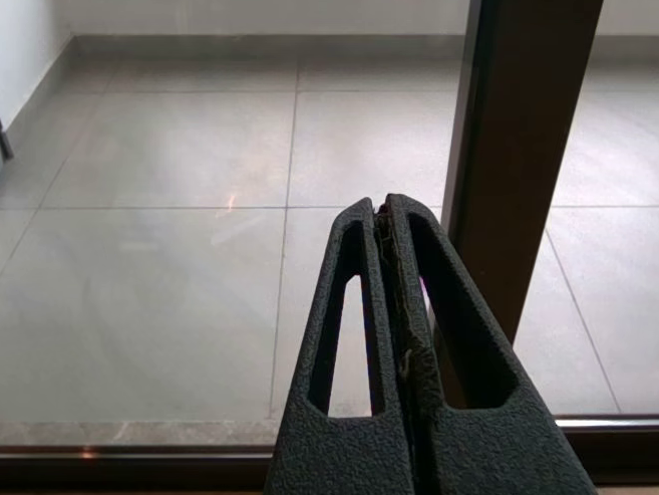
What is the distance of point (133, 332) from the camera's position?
3.945 ft

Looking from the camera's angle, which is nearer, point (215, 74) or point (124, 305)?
point (124, 305)

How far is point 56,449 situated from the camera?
967 mm

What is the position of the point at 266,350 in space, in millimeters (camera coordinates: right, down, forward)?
(-115, 190, 1175)

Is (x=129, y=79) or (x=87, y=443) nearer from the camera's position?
(x=87, y=443)

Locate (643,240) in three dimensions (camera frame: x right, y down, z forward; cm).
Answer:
(67.9, -1.4, 138.0)

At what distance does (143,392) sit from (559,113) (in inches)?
33.42

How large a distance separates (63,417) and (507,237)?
2.690 ft

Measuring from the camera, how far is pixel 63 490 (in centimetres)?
97.4

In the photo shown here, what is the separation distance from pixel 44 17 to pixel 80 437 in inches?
46.29

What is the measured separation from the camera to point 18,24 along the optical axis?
5.125 ft

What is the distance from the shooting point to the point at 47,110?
5.557 feet

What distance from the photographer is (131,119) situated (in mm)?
1659

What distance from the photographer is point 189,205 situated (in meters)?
1.441

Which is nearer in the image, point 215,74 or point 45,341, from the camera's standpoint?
point 45,341

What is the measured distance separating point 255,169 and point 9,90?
62.3cm

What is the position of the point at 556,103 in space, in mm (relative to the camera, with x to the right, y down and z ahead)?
(192, -121, 542)

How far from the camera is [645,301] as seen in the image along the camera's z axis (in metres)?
1.266

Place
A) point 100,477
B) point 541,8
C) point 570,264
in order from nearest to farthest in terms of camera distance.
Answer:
1. point 541,8
2. point 100,477
3. point 570,264

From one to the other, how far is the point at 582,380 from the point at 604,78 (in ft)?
3.368

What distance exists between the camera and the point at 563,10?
49.2 cm

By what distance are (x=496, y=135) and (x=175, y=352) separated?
31.29 inches

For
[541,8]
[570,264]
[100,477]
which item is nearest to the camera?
[541,8]
